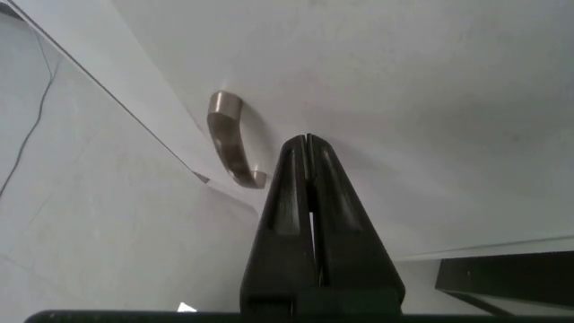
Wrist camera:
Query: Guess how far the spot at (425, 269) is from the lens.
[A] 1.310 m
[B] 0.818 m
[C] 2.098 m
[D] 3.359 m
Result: B
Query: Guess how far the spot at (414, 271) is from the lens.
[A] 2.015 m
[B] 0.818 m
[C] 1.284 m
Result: B
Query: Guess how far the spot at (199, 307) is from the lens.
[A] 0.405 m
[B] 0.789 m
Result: B
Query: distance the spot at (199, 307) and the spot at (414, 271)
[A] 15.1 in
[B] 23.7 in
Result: B
